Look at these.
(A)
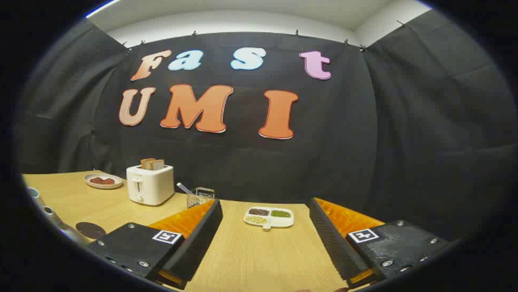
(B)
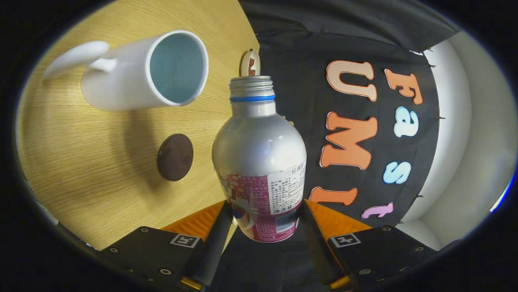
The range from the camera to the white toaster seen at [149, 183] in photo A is 49.5 cm.
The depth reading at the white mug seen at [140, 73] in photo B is 8.0 cm.
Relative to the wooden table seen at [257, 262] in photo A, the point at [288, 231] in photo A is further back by 18.7 cm.
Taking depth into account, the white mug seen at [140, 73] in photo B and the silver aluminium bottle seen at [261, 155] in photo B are 9.9 cm apart.
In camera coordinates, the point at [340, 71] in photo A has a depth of 77.1 cm.
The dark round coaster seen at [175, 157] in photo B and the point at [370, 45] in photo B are 120.5 cm apart.
